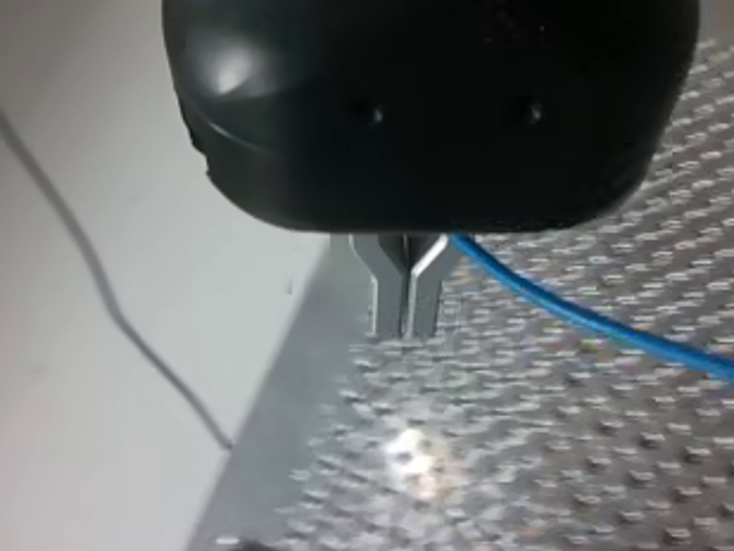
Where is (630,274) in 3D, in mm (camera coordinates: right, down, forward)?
(142, 0, 394)

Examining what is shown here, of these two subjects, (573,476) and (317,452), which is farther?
(317,452)

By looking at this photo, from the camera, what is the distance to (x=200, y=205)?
52.7cm

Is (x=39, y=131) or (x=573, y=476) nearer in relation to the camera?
(x=573, y=476)

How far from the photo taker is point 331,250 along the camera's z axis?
0.463 metres

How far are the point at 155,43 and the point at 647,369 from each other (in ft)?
1.628

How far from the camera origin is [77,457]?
48.5 centimetres

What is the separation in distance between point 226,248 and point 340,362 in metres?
0.134

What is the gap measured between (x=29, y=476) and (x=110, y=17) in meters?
0.422

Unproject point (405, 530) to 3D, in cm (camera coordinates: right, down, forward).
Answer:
(1.9, 13.0, 36.5)

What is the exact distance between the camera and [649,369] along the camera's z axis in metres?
0.366

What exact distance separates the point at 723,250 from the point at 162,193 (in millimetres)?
381

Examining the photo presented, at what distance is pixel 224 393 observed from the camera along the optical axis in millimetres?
444

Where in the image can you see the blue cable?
[642, 343]

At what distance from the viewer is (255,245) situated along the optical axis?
19.39 inches

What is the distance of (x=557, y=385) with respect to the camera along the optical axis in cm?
37.7

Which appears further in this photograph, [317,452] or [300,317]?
[300,317]

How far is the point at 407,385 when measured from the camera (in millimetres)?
402
